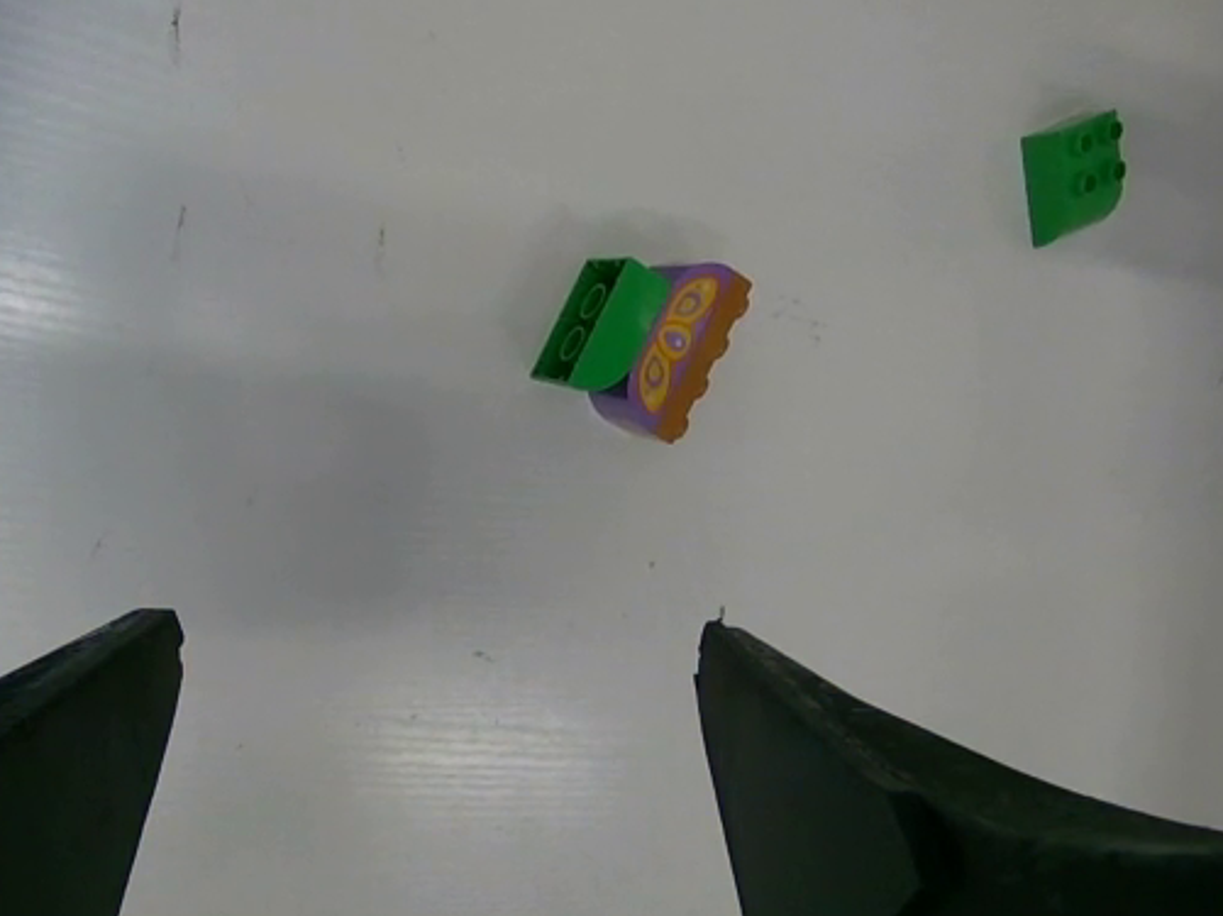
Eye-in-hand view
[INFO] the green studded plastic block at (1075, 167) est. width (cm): 4.2
